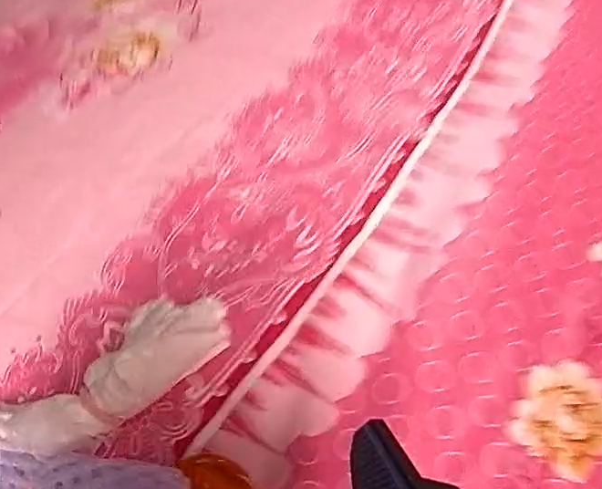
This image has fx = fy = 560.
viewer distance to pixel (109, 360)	9.7 inches
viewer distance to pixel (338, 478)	8.8 inches
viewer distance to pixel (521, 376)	9.2 inches
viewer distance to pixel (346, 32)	16.5 inches
